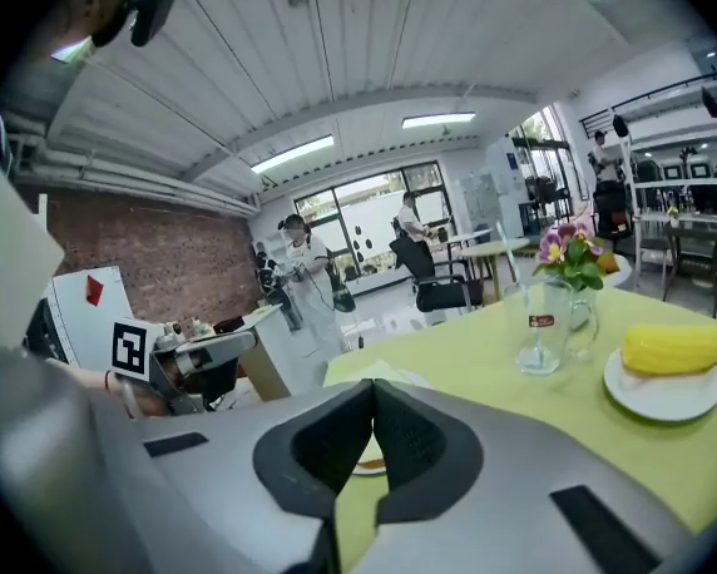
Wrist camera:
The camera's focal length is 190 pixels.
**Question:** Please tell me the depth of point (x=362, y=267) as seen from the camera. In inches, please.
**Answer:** ~176.1 in.

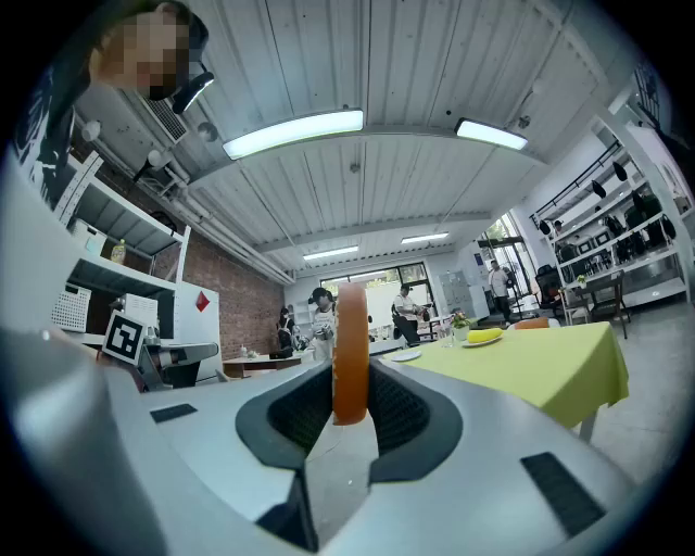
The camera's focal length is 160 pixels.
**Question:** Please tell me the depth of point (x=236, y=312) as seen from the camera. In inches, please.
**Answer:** ~102.1 in.

